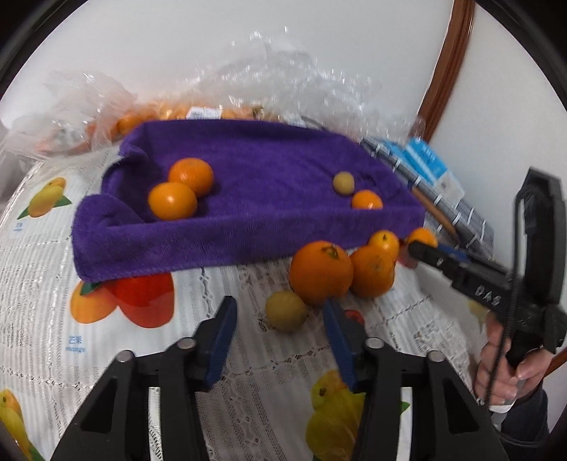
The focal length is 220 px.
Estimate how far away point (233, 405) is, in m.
0.09
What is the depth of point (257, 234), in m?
0.14
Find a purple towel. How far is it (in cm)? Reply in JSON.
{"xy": [272, 200], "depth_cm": 20.7}
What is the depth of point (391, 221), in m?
0.20
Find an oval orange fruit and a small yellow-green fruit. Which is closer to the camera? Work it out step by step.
Oval orange fruit: pixel (321, 268), depth ≈ 12.8 cm
Small yellow-green fruit: pixel (343, 183), depth ≈ 23.7 cm
Depths: 12.8 < 23.7
Closer: oval orange fruit
